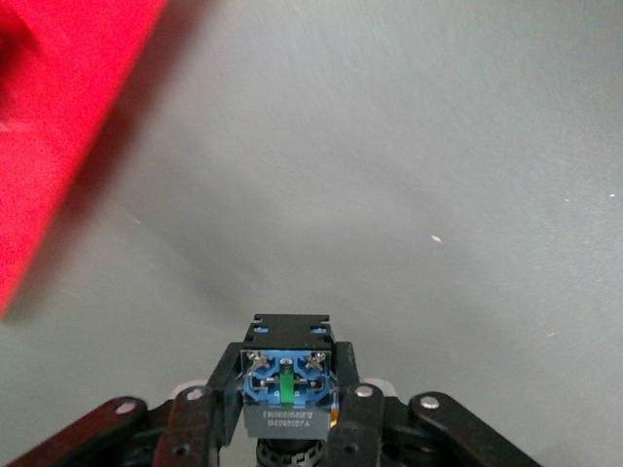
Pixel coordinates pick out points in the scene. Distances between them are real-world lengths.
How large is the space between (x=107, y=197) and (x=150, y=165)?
0.041 metres

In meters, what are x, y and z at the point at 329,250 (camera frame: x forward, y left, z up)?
(0.251, -0.010, -0.009)

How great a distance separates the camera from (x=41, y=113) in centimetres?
24.7

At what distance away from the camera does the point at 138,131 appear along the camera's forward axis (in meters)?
0.245

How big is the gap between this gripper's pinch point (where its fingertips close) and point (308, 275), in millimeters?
100

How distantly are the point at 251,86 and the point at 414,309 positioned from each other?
0.178 metres

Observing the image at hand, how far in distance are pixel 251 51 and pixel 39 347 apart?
0.931 ft

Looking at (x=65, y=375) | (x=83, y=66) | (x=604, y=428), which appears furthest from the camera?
(x=65, y=375)

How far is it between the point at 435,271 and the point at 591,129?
11.9 centimetres

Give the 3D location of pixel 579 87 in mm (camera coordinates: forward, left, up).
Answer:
(207, -147, 84)

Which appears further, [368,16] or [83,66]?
[83,66]

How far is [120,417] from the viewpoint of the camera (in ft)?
0.343

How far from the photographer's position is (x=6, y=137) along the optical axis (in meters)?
0.256

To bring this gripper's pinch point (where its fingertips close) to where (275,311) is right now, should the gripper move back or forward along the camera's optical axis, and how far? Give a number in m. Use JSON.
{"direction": "forward", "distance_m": 0.104}

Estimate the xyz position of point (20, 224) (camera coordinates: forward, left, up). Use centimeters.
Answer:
(25.5, 20.1, 0.9)

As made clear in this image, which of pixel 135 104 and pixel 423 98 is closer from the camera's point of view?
pixel 423 98

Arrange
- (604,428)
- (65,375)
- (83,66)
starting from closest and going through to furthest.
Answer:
(83,66)
(604,428)
(65,375)

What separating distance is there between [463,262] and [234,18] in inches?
8.04

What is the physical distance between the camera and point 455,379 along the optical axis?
26.5cm

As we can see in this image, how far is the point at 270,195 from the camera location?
246 mm

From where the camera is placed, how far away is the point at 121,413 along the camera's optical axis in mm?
106

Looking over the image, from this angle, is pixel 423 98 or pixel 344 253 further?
pixel 344 253

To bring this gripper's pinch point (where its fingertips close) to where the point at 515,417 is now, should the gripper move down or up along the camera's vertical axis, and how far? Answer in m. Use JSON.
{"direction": "down", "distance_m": 0.067}

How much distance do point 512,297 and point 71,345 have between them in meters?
0.330

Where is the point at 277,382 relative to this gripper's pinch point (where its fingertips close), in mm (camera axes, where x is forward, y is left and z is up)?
(-20, 4, 7)

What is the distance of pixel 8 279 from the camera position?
0.862ft

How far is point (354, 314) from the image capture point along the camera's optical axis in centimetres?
26.1
